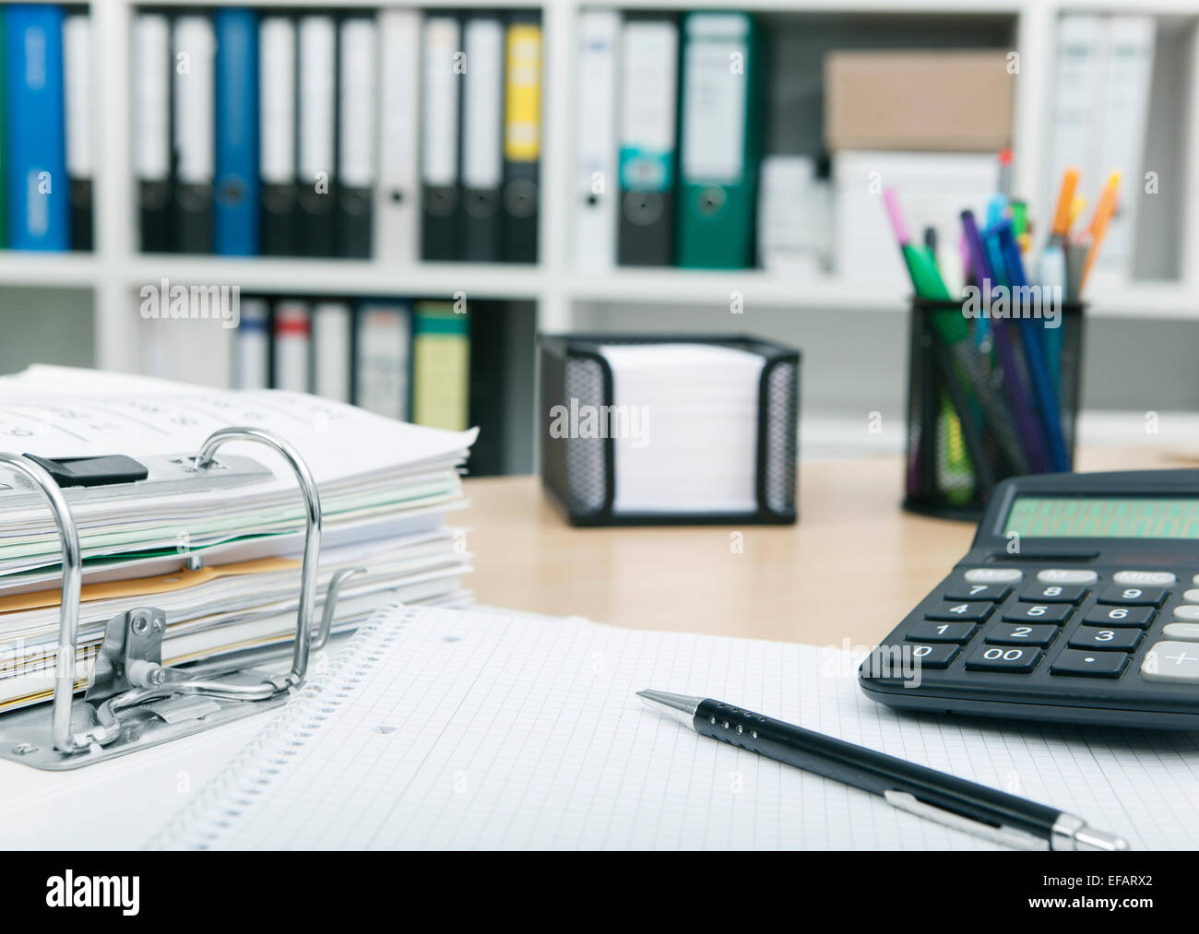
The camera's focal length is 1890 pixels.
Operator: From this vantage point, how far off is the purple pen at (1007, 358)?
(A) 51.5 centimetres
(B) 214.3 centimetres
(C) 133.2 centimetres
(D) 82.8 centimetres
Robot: D
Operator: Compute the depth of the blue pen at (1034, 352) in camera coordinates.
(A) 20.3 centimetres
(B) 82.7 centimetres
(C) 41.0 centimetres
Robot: B
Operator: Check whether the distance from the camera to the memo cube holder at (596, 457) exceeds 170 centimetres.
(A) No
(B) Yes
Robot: A
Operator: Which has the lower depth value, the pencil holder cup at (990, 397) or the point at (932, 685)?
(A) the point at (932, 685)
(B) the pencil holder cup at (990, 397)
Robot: A
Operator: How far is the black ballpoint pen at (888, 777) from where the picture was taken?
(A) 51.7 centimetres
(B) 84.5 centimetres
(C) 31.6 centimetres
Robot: A
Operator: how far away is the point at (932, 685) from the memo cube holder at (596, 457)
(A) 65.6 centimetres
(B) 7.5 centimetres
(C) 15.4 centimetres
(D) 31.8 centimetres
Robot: D
